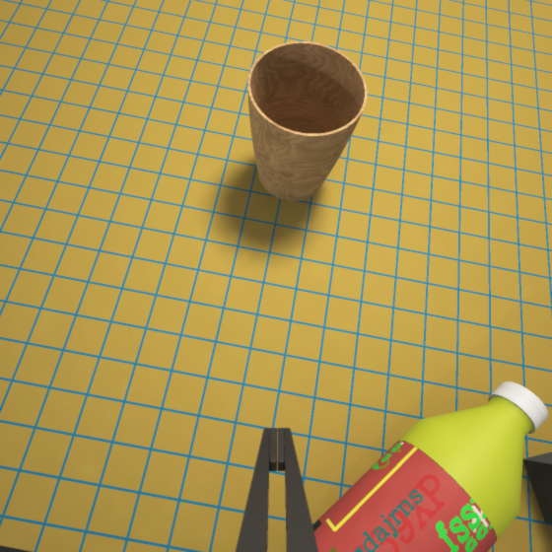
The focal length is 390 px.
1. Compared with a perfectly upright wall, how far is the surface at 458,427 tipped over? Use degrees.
34°.
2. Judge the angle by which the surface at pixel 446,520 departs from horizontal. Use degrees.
6°.
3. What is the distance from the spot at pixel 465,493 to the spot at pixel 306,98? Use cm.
28 centimetres.
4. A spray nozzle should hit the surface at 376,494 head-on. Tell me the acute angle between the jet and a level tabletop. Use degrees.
31°.
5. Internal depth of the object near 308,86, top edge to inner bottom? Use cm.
9 centimetres.
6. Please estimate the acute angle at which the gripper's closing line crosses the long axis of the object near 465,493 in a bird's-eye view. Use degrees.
39°.
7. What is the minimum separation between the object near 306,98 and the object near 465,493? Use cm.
18 centimetres.
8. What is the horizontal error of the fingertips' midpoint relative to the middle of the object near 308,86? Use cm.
20 centimetres.
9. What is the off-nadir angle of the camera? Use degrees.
20°.
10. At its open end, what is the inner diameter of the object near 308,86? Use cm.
7 centimetres.
